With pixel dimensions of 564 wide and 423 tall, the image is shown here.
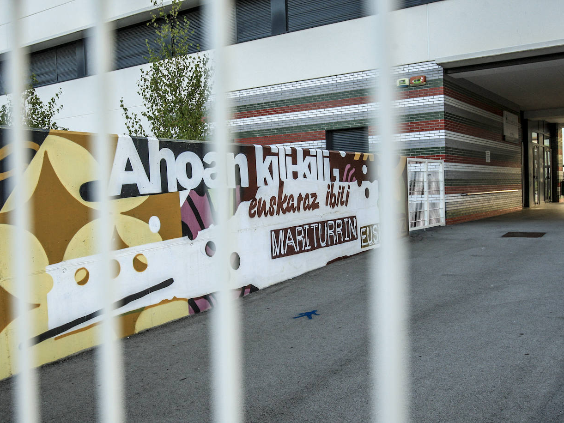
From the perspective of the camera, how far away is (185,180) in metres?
5.61

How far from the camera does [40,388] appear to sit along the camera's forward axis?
3680 mm

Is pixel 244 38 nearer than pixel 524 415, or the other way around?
pixel 524 415

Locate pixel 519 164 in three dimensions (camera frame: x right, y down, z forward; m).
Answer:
(8.64, -1.72, 18.39)

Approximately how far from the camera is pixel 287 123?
14.7m

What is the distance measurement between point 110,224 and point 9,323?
3.33 meters

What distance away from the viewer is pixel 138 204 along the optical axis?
16.7 ft

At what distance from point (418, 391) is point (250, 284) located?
3.49m

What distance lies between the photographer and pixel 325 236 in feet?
26.4

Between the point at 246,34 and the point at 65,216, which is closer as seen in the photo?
the point at 65,216

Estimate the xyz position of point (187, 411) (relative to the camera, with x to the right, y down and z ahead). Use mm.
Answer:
(-580, 1224, 3118)

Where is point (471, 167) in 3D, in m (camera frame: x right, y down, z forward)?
(5.31, -1.23, 14.18)

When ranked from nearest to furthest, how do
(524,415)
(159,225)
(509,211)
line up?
(524,415) → (159,225) → (509,211)

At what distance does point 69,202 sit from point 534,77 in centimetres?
1311

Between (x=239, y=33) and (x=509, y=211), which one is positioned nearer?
(x=239, y=33)

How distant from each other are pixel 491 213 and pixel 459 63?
17.9 feet

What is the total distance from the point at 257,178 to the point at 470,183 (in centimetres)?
932

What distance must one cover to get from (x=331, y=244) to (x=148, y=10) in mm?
9019

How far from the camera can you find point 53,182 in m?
4.34

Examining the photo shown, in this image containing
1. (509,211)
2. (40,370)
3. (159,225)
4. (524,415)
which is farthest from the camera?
(509,211)

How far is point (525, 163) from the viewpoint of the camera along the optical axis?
1930 cm

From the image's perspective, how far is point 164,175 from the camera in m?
5.37

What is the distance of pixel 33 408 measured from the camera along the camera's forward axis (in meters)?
1.39
